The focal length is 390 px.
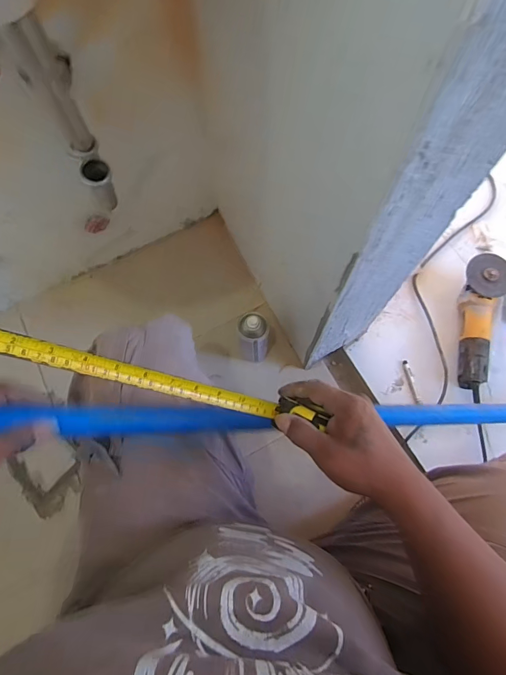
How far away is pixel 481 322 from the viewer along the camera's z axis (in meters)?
0.85

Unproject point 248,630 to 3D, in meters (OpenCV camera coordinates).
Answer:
(-0.003, 0.208, 0.278)

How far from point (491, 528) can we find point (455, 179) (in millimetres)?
371

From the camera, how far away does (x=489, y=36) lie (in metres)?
0.23

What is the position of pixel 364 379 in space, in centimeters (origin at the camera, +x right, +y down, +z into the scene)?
(25.0, 9.4, 87.3)

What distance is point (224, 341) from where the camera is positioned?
3.115ft

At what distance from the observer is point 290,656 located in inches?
10.82

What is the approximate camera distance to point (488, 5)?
204 mm

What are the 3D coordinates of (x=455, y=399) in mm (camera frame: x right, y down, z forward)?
(440, 133, 849)

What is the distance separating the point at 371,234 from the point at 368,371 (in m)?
0.54

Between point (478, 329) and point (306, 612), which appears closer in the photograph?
point (306, 612)

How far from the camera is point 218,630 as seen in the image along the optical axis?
276 mm

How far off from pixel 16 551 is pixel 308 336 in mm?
748

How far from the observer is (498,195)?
3.360ft

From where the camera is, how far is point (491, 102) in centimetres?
29.1

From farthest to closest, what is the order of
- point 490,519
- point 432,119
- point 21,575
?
point 21,575
point 490,519
point 432,119

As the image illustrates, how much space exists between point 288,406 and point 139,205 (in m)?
0.67

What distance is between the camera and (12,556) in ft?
2.66

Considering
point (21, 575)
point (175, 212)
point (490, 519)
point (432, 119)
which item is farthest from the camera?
point (175, 212)

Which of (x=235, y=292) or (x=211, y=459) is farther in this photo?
(x=235, y=292)

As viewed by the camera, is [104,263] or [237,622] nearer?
[237,622]

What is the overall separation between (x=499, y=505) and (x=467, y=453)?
44.4cm

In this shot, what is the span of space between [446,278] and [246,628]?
0.88 metres
